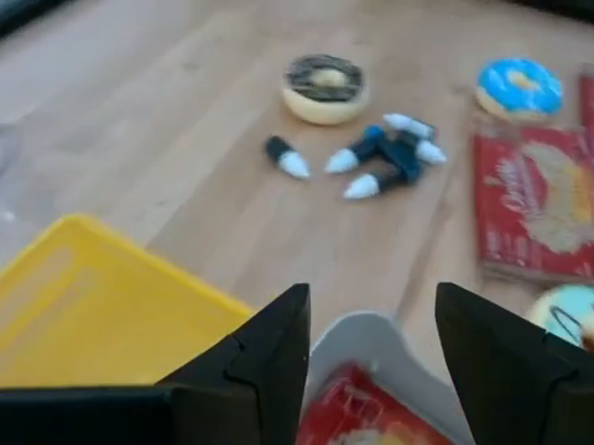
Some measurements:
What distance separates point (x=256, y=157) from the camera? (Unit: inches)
14.1 in.
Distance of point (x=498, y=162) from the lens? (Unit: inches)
13.0 in.
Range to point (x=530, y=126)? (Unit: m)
0.355 m.
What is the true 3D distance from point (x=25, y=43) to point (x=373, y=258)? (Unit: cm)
44.1 cm.
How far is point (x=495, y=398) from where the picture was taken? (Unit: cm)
7.1 cm.
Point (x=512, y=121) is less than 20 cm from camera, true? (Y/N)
N.
